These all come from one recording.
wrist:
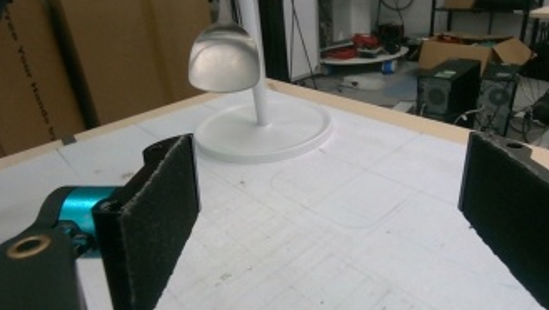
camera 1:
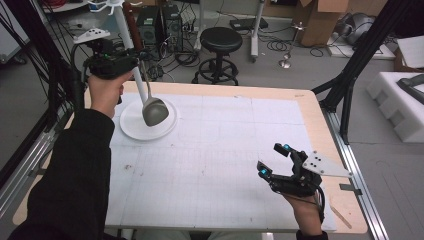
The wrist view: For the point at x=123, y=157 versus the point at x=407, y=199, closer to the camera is the point at x=407, y=199.
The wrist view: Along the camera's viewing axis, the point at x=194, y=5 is 2.058 meters out.
